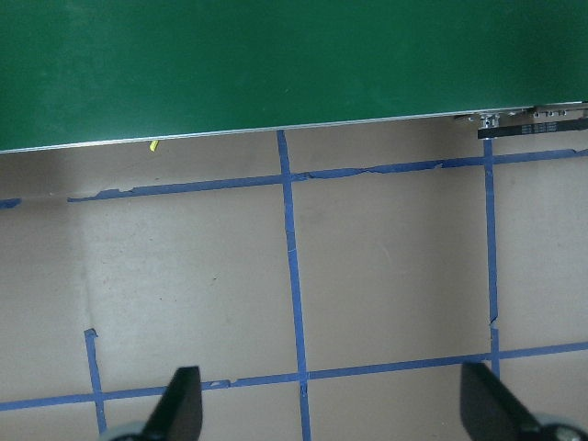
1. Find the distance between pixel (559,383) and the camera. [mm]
537 millimeters
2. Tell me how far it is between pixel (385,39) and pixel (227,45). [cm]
15.2 centimeters
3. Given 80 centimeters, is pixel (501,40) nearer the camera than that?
yep
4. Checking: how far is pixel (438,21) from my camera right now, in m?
0.412 meters
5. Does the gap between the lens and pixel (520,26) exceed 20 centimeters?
yep
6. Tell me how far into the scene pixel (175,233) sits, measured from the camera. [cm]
49.6 centimeters
